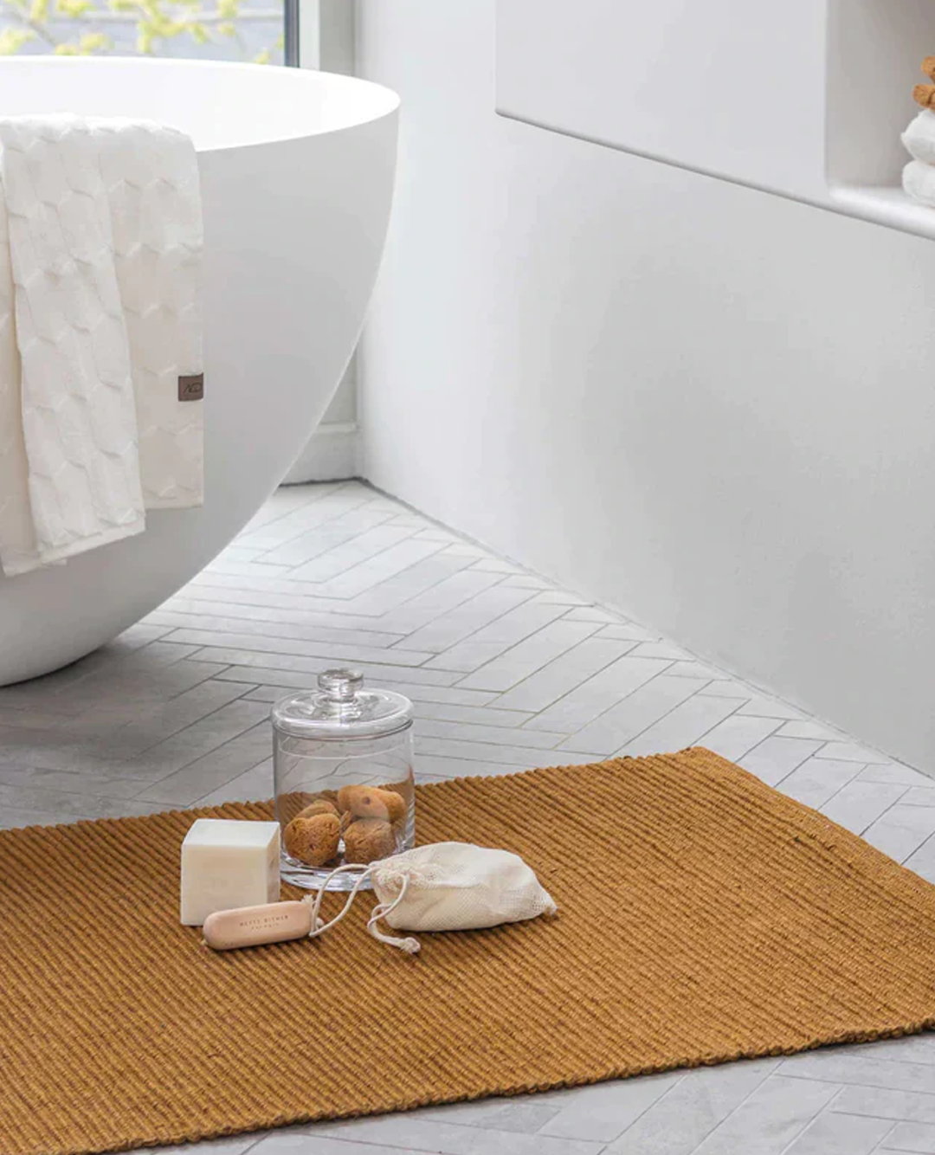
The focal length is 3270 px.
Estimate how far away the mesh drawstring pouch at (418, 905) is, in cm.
368.1
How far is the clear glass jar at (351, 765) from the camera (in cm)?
391.2
